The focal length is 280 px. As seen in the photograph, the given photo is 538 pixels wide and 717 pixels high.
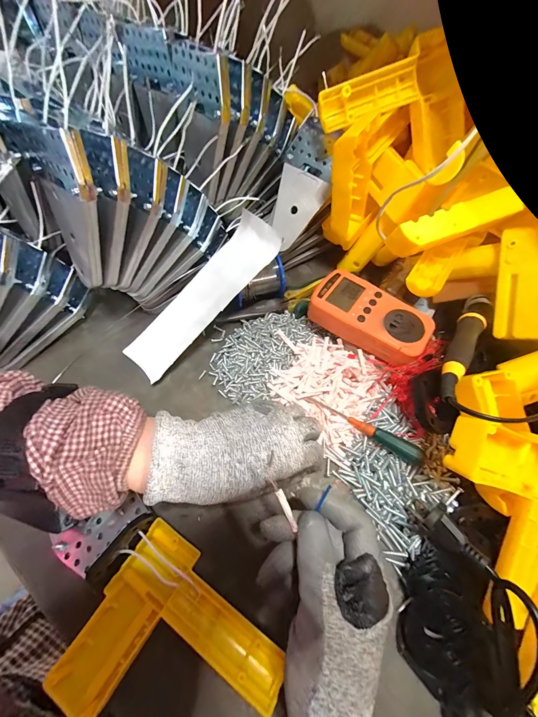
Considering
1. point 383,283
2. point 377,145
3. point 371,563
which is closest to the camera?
point 371,563

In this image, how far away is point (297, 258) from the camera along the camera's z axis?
0.407 meters

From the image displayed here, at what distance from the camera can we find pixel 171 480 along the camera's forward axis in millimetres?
201

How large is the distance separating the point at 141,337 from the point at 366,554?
30.0cm

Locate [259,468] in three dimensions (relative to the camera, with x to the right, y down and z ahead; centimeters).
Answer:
(-0.7, 8.2, 21.2)

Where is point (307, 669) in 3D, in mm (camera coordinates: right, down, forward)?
(21, 170, 154)

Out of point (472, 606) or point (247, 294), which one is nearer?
point (472, 606)

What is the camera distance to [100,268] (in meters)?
0.278

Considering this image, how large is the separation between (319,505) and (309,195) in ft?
1.067

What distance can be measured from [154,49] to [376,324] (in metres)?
0.337

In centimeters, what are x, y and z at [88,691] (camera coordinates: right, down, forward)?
(-12.5, 23.2, 19.7)

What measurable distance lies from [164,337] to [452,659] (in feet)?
1.259

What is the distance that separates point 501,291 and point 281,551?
31.7cm

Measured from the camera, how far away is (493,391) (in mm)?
267

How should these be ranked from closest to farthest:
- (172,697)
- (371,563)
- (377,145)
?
(371,563) < (172,697) < (377,145)

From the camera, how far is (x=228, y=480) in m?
0.209

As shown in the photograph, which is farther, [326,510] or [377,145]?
[377,145]

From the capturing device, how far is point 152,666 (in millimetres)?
225

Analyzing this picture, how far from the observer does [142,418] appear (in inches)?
8.63

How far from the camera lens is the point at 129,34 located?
0.275 m

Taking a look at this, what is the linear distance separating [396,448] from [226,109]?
0.352 meters

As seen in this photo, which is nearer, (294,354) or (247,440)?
(247,440)

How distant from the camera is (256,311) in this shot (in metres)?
0.364
